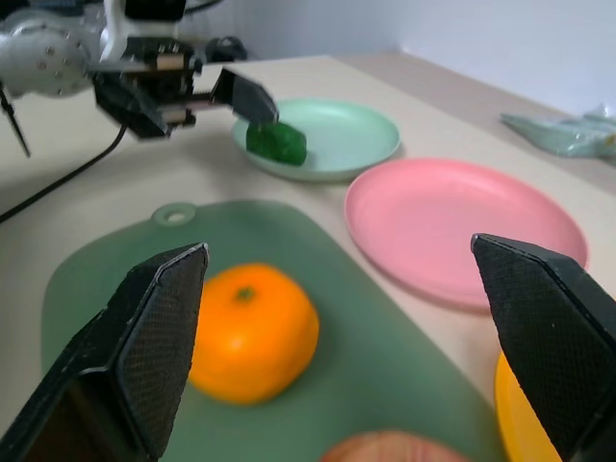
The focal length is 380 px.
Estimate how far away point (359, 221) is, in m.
0.336
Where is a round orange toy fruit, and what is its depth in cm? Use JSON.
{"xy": [257, 329], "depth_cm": 17.9}
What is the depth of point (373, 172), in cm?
38.7
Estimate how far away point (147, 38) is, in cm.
26.1
